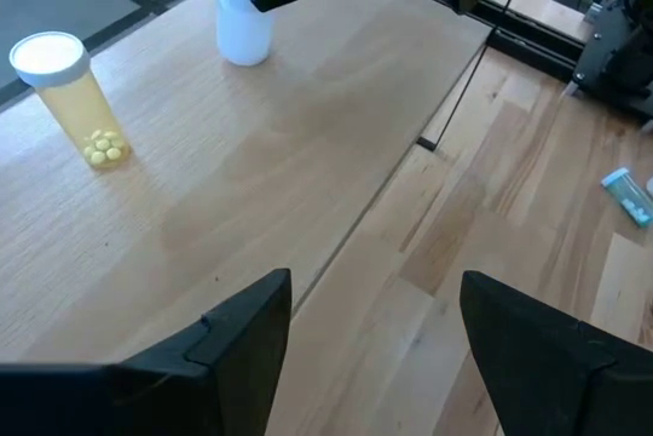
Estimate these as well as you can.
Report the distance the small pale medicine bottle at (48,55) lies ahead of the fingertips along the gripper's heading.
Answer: 7.2cm more.
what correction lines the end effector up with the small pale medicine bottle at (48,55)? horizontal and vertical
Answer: Roughly 13.0cm left and 6.5cm up.
